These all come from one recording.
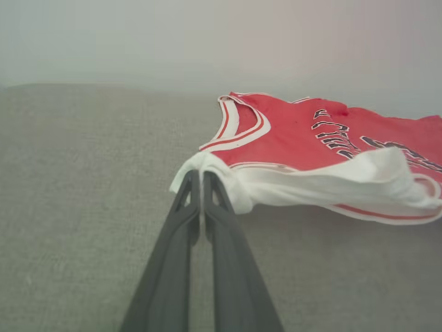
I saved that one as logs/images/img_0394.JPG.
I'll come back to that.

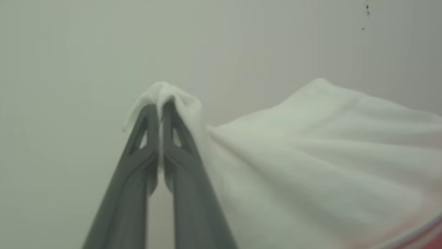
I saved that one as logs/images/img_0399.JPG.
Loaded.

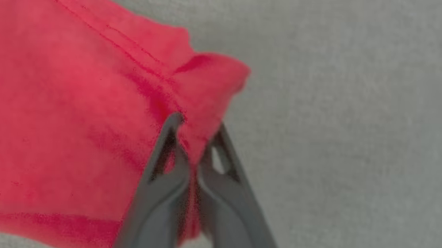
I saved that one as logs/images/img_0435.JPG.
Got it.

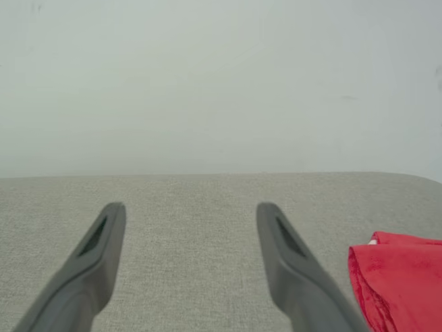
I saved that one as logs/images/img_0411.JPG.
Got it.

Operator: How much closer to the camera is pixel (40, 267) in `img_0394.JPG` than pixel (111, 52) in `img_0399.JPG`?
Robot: 16.9 centimetres
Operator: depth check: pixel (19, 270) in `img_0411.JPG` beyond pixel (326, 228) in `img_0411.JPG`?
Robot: no
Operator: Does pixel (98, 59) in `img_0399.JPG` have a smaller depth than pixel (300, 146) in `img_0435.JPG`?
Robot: no
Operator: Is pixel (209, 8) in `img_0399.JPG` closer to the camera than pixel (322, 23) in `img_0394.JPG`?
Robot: yes
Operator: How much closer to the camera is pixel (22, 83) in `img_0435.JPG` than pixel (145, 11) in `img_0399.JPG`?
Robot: 11.6 centimetres
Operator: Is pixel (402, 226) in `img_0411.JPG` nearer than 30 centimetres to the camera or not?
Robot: no
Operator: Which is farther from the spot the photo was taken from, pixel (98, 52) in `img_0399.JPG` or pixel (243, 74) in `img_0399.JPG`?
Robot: pixel (243, 74) in `img_0399.JPG`
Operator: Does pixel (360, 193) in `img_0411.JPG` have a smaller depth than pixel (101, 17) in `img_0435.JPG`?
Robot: no
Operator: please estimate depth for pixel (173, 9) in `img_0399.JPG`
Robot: about 33.2 centimetres
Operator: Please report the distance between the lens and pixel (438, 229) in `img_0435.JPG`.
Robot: about 25.1 centimetres
